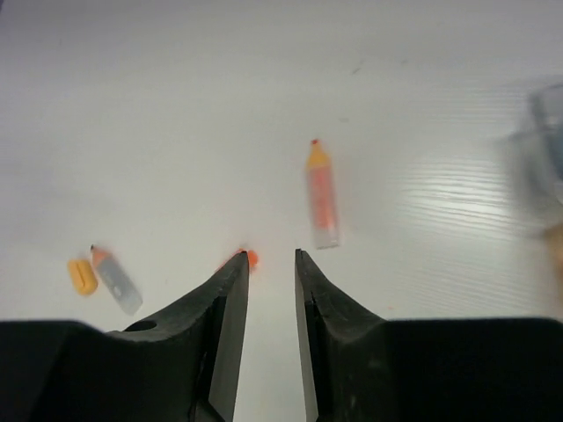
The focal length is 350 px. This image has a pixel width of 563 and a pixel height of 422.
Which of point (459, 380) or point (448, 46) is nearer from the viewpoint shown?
point (459, 380)

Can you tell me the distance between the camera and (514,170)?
0.901ft

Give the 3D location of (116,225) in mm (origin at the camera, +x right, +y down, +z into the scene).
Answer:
(-201, 14, 418)

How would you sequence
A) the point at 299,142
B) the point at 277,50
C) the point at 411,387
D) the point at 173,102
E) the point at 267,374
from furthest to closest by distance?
the point at 173,102 → the point at 277,50 → the point at 299,142 → the point at 267,374 → the point at 411,387

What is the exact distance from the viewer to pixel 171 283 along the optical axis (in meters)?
0.38

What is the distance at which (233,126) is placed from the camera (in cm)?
38.0

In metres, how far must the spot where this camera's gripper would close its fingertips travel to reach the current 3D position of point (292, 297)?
0.18

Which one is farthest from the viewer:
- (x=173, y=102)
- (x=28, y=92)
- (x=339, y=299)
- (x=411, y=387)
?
(x=28, y=92)

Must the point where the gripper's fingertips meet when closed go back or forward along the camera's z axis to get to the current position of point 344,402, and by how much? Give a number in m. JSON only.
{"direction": "back", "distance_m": 0.094}

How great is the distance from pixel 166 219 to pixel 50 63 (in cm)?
34.4

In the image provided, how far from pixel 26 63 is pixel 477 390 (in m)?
0.70

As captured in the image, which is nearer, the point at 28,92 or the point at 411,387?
the point at 411,387

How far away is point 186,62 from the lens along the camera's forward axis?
421 mm

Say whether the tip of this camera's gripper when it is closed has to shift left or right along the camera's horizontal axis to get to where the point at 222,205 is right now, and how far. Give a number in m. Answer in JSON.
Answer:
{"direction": "left", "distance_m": 0.059}

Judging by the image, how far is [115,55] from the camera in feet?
1.54

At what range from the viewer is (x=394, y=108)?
1.046 ft

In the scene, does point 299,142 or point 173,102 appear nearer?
point 299,142

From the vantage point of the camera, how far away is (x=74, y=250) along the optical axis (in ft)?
1.43

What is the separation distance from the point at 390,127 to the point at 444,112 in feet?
0.15

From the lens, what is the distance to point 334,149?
333mm

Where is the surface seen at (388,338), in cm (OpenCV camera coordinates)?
(1.0, 1.2, 3.3)

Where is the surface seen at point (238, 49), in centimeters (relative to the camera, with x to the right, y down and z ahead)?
(-5.1, -18.7, 39.5)

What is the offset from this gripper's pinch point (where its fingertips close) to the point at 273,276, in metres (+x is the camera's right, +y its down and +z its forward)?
(-0.004, 0.041, 0.185)

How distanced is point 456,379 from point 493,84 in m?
0.33

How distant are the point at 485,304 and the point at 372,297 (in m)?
0.09

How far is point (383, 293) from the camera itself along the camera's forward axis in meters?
0.29

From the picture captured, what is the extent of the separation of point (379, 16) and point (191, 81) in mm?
221
